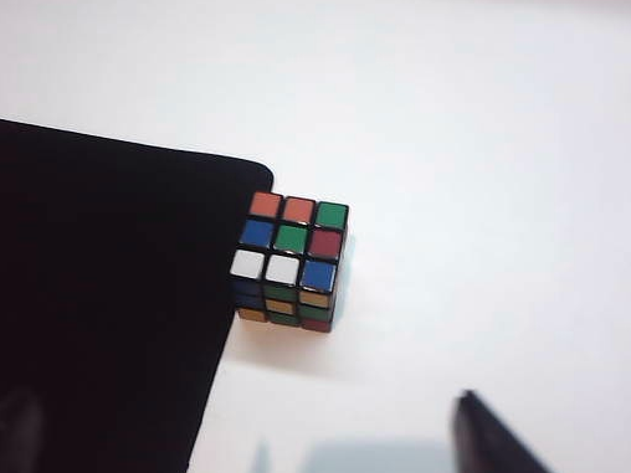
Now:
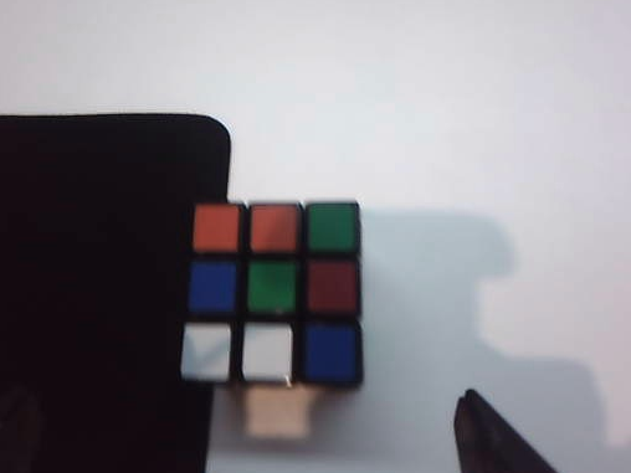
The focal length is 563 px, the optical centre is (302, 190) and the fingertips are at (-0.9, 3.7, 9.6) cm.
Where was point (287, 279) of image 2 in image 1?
[301, 235]
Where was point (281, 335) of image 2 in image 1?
[292, 262]
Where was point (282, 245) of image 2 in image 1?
[301, 218]
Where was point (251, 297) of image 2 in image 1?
[278, 241]
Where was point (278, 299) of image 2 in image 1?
[294, 244]
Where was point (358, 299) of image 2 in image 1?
[339, 252]
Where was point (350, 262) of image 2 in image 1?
[339, 233]
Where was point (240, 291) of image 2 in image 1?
[272, 237]
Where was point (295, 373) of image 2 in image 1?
[296, 282]
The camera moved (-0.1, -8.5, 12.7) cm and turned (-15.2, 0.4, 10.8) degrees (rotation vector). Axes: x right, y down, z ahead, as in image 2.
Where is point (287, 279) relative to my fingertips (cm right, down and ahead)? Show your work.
Match in image 1: (301, 235)
Lens distortion: small
With the camera's turn undone = (301, 235) rotated by (15.2, -0.4, -10.8) degrees = (291, 85)
Disparity in y = 85 - 279 = -194 px
Pixels from centre = 85 - 190 = -105 px
Depth = (focal length × move down - pixels from centre × move ahead) / disparity = (563 × (-8.5) - (-105) × 12.7) / (-194) = (-4785.5 - (-1333.5)) / (-194) = -3452 / (-194) = 17.8 cm
Right of the camera = (x - centre x) × depth / focal length = (287 - 302) × 17.8 / 563 = -0.5 cm
Down from the camera = (y - centre y) × depth / focal length = (279 - 190) × 17.8 / 563 = 2.8 cm
Offset = (right, down, depth) - fingertips = (-0.5, 2.8, 17.8) - (-0.9, 3.7, 9.6) = (0.4, -0.9, 8.2) cm
If I closed now, would that point be between the fingertips? no
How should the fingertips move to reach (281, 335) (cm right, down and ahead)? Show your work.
Match in image 1: (292, 262)
Lens distortion: small
With the camera's turn undone = (292, 262) rotated by (15.2, -0.4, -10.8) degrees = (288, 114)
Disparity in y = 114 - 335 = -221 px
Pixels from centre = 114 - 190 = -76 px
Depth = (focal length × move down - pixels from centre × move ahead) / disparity = (563 × (-8.5) - (-76) × 12.7) / (-221) = (-4785.5 - (-965.2)) / (-221) = -3820.3 / (-221) = 17.3 cm
Right of the camera = (x - centre x) × depth / focal length = (281 - 302) × 17.3 / 563 = -0.6 cm
Down from the camera = (y - centre y) × depth / focal length = (335 - 190) × 17.3 / 563 = 4.5 cm
Offset = (right, down, depth) - fingertips = (-0.6, 4.5, 17.3) - (-0.9, 3.7, 9.6) = (0.3, 0.8, 7.7) cm
If I closed now, would that point be between the fingertips? no
